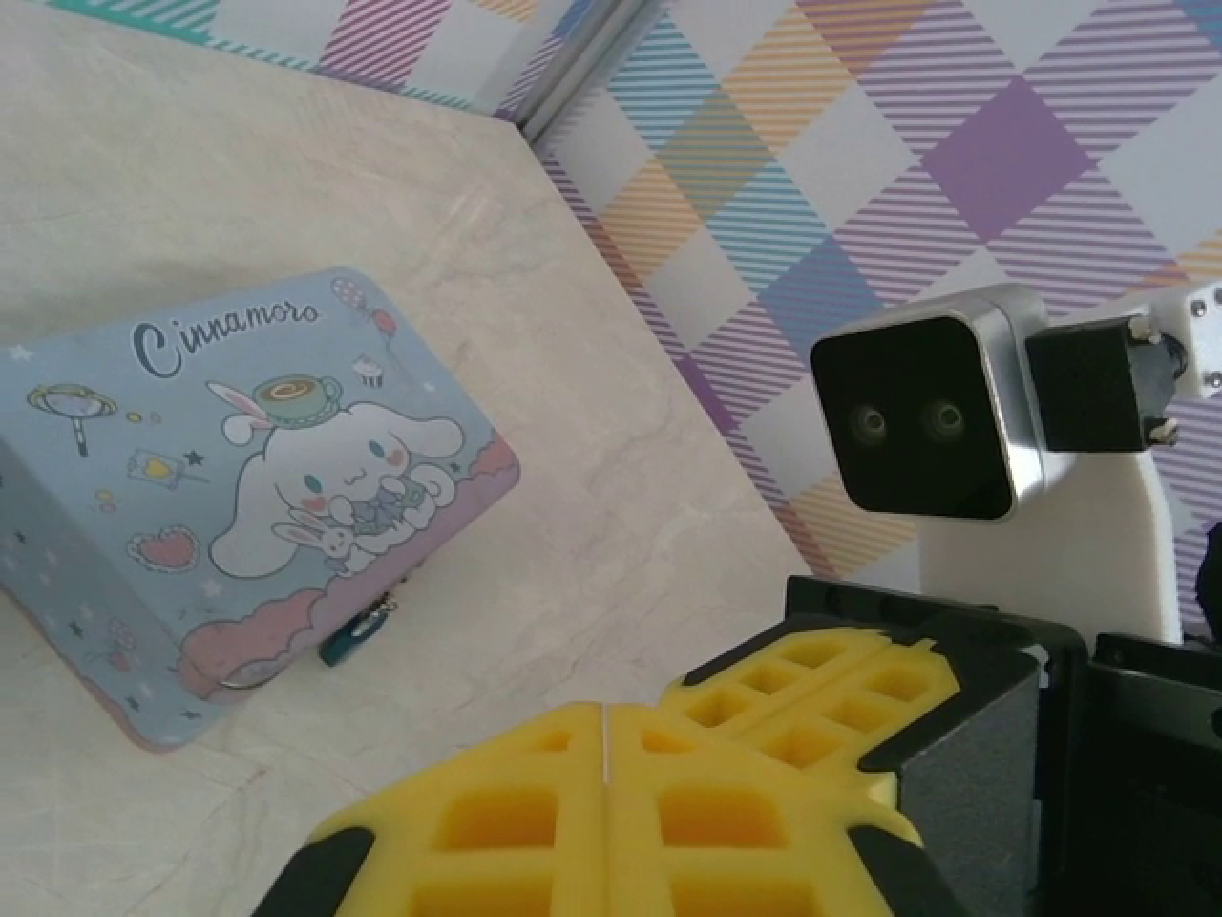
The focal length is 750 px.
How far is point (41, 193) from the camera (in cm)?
34.7
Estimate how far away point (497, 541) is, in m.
0.424
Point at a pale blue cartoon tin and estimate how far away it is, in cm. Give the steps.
Pixel: (235, 467)
Endpoints: (107, 327), (340, 625)
Apparent size = √((340 - 107)² + (625 - 327)²) = 378 px
Real size ≈ 12.7 cm
Depth = focal length · real size / apparent size = 750 · 12.7 / 378 = 25.2 cm
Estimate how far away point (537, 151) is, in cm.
78.1
